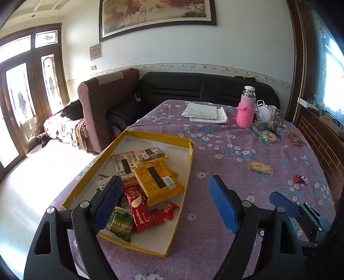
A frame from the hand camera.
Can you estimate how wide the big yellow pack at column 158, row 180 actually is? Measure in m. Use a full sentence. Measured across, the big yellow pack at column 158, row 180 comes to 0.072 m.
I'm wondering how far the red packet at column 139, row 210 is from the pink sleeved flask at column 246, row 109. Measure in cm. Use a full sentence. A straight line from the pink sleeved flask at column 246, row 109 to the red packet at column 139, row 210 would be 53.2 cm long.
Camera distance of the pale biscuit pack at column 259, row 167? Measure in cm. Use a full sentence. In camera coordinates, the pale biscuit pack at column 259, row 167 has a depth of 31.7 cm.
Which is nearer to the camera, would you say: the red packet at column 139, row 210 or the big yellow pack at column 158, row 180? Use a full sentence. Between the red packet at column 139, row 210 and the big yellow pack at column 158, row 180, the lens is nearest to the red packet.
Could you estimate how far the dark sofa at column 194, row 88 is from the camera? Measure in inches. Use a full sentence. Seen from the camera, the dark sofa at column 194, row 88 lies at a depth of 59.0 in.
